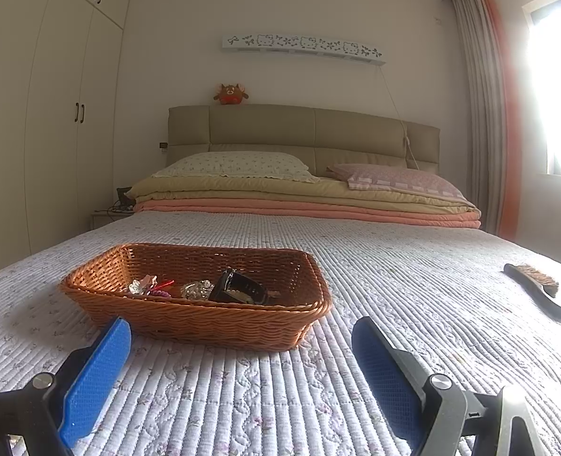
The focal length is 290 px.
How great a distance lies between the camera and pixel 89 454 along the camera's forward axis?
11.5 centimetres

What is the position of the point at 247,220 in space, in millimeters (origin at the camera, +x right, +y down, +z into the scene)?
(-119, -27, 1048)

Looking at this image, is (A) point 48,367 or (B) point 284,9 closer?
(A) point 48,367

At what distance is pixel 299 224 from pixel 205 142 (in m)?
1.030

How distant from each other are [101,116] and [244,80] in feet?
3.368

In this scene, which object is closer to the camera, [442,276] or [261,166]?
[442,276]

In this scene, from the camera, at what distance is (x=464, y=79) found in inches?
72.79

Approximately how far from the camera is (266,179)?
4.019 ft

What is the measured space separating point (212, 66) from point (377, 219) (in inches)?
59.08

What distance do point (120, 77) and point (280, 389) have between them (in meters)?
2.324

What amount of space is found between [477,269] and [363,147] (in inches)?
52.42

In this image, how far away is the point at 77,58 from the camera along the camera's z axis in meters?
1.237

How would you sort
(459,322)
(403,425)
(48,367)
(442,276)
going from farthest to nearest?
(442,276)
(459,322)
(48,367)
(403,425)

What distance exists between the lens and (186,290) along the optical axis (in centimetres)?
34.2

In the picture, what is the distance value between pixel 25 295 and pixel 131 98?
6.445ft

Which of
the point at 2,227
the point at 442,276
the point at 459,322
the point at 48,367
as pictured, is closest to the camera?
the point at 48,367

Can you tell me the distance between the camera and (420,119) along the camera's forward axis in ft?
6.247

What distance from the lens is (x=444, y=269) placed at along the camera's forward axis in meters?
0.587

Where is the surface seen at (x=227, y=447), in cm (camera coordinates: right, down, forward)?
(-3.0, 14.5, 15.2)

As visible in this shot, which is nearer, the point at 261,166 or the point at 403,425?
the point at 403,425

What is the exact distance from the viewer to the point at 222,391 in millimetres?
208

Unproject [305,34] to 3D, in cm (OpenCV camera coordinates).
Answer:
(22.2, -138.5, 176.6)

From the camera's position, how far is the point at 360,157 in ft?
5.802
